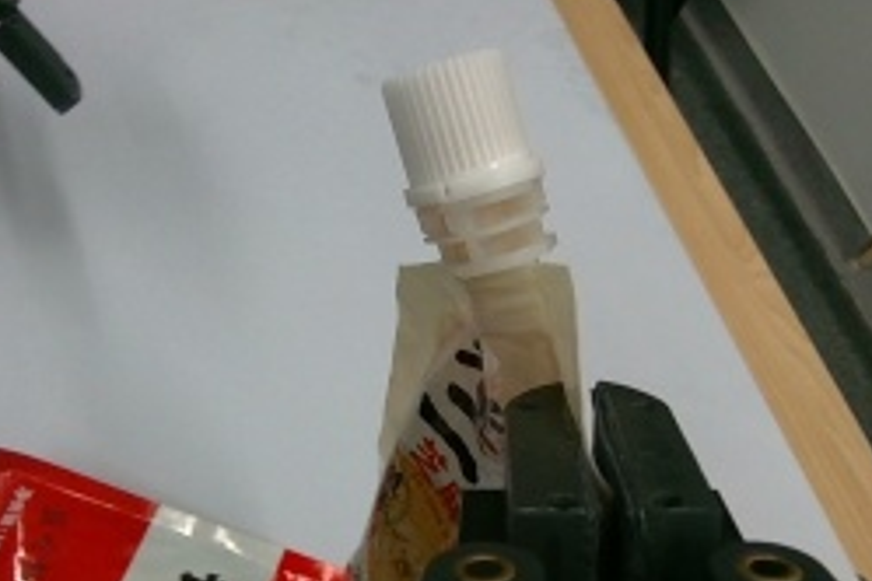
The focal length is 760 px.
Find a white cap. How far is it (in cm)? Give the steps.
Location: (450, 106)
Opposite edges: (444, 60), (478, 195)
Size in the image = √((478 - 444)² + (195 - 60)²) = 139 px
Actual size ≈ 1.6 cm
Distance = focal length · actual size / size in the image = 760 · 1.6 / 139 = 8.7 cm
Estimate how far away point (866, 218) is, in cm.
150.4
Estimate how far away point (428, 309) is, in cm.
12.7
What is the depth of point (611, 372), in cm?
46.1
